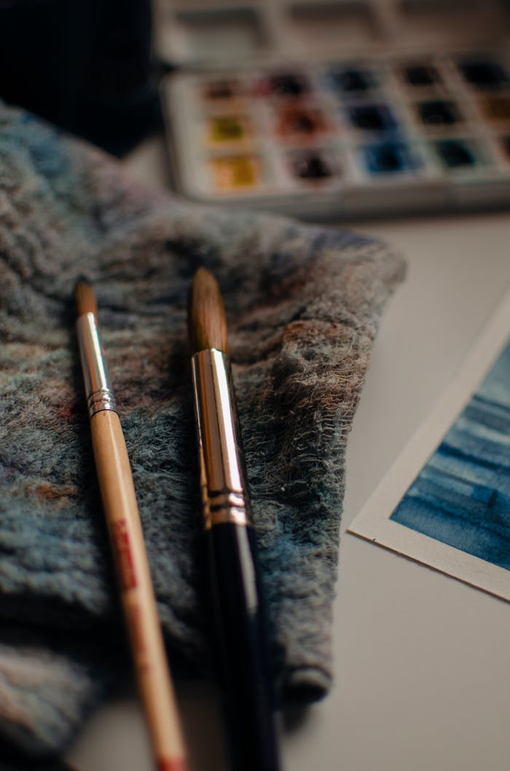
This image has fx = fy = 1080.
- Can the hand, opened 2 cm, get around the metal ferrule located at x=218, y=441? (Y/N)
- Y
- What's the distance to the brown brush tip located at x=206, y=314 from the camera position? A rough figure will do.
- 24 cm.
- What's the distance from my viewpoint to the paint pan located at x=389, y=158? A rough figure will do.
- The depth is 31 cm.
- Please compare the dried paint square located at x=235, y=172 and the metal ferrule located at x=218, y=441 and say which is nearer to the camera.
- The metal ferrule is closest.
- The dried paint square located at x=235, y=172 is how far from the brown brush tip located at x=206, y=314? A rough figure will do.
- They're about 8 cm apart.
